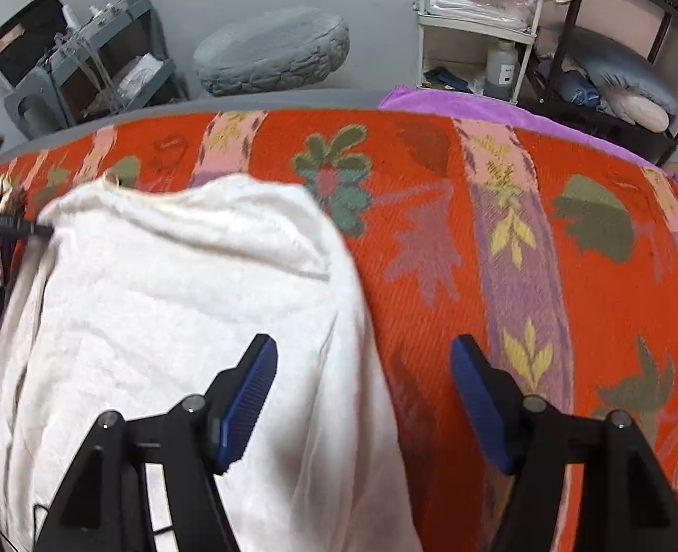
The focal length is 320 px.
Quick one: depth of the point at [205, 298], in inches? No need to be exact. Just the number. 8
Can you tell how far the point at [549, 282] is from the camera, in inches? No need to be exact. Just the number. 7
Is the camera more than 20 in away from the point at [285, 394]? no
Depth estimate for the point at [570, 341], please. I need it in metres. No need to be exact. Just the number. 0.17
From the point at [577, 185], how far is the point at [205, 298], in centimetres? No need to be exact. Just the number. 31
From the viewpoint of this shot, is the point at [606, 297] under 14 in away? yes
